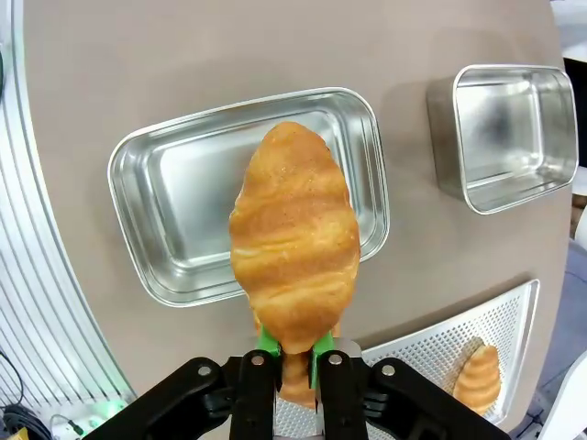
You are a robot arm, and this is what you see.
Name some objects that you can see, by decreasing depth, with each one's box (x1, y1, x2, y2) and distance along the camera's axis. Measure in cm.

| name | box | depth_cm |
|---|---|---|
| white perforated tray | [274, 280, 539, 438] | 36.0 |
| shallow metal tray | [427, 65, 578, 214] | 29.7 |
| shallow metal tray | [108, 88, 390, 306] | 25.2 |

